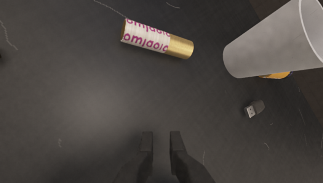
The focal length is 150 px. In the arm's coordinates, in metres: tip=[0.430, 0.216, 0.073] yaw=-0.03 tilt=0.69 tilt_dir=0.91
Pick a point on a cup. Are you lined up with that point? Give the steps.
Cup: pixel (279, 42)
Where the gripper would land if lowered straight down: (153, 140)
Error right in the image ~ 0.089 m
Error up in the image ~ 0.080 m
Image right, in the arm's axes = (cos(yaw), sin(yaw)) = (cos(-0.03), sin(-0.03)) = (1.000, -0.030)
Image up, in the arm's axes = (-sin(yaw), cos(yaw)) = (0.030, 1.000)
Move = error right * image right + error up * image up = 0.089 * (1.000, -0.030) + 0.080 * (0.030, 1.000) = (0.091, 0.077) m
Target = tip + move = (0.430, 0.216) + (0.091, 0.077) = (0.521, 0.293) m
Length of the move = sqrt(0.091**2 + 0.077**2) = 0.119 m
Lined up (within 0.02 m)? 0.119 >= 0.02, so no
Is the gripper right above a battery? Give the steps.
Battery: pixel (155, 40)
Where the gripper would land if lowered straight down: (153, 140)
Error right in the image ~ -0.005 m
Error up in the image ~ 0.084 m
Image right, in the arm's axes = (cos(yaw), sin(yaw)) = (cos(-0.03), sin(-0.03)) = (1.000, -0.030)
Image up, in the arm's axes = (-sin(yaw), cos(yaw)) = (0.030, 1.000)
Move = error right * image right + error up * image up = -0.005 * (1.000, -0.030) + 0.084 * (0.030, 1.000) = (-0.002, 0.084) m
Target = tip + move = (0.430, 0.216) + (-0.002, 0.084) = (0.428, 0.300) m
Length of the move = sqrt((-0.002)**2 + 0.084**2) = 0.084 m
Lined up (within 0.02 m)? 0.084 >= 0.02, so no
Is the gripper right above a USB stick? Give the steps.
USB stick: pixel (254, 108)
Where the gripper would land if lowered straight down: (153, 140)
Error right in the image ~ 0.131 m
Error up in the image ~ 0.029 m
Image right, in the arm's axes = (cos(yaw), sin(yaw)) = (cos(-0.03), sin(-0.03)) = (1.000, -0.030)
Image up, in the arm's axes = (-sin(yaw), cos(yaw)) = (0.030, 1.000)
Move = error right * image right + error up * image up = 0.131 * (1.000, -0.030) + 0.029 * (0.030, 1.000) = (0.132, 0.025) m
Target = tip + move = (0.430, 0.216) + (0.132, 0.025) = (0.562, 0.241) m
Length of the move = sqrt(0.132**2 + 0.025**2) = 0.134 m
Lined up (within 0.02 m)? 0.134 >= 0.02, so no
